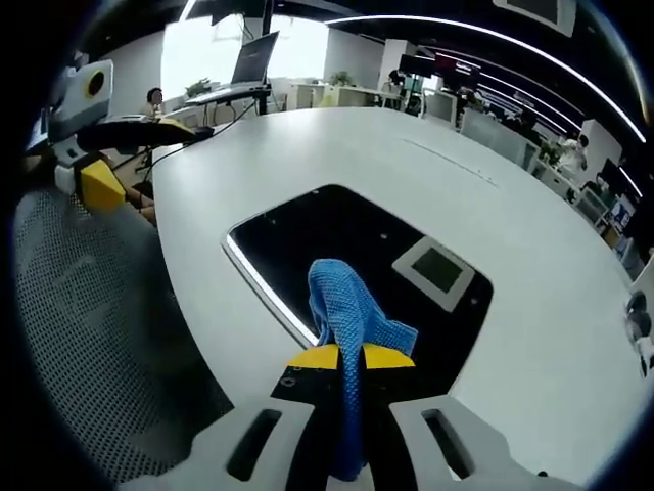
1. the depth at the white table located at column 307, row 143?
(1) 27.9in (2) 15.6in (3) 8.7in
(2)
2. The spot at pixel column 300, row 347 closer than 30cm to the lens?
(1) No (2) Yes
(2)
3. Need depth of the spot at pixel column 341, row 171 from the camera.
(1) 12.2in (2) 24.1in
(1)
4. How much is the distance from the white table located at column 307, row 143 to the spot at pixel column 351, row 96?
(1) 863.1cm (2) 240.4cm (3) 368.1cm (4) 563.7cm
(3)
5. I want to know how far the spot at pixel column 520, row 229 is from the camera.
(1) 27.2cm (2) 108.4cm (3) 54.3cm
(1)
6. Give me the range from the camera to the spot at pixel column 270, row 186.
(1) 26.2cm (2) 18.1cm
(1)
